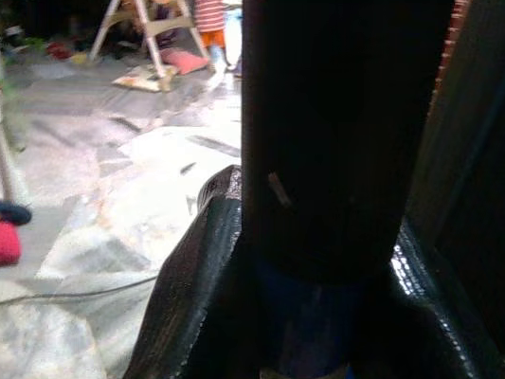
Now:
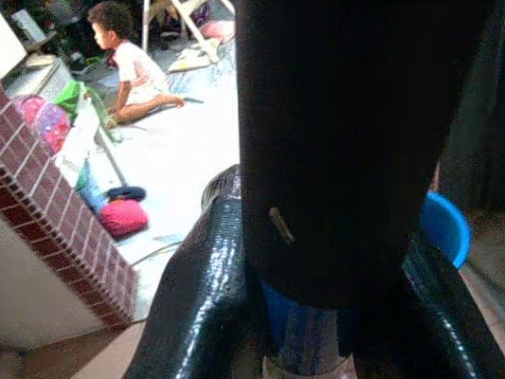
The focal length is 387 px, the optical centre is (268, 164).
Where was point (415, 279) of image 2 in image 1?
on the gripper
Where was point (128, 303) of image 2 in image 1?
out of view
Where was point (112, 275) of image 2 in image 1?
out of view
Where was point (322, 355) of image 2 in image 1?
on the gripper
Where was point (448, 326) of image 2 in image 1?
on the gripper
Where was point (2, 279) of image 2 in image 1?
out of view
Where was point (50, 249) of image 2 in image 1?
out of view
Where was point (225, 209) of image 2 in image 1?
on the gripper
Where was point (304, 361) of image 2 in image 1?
on the gripper
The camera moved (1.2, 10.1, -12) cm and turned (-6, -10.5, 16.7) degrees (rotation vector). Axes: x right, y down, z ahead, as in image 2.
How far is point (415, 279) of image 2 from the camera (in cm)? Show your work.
Same point in image 1: it moves with the camera, so can't triangulate
Depth by eye ≈ 6.1 cm
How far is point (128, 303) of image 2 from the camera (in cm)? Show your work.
Same point in image 1: out of view, so can't triangulate
Depth by eye ≈ 105.7 cm
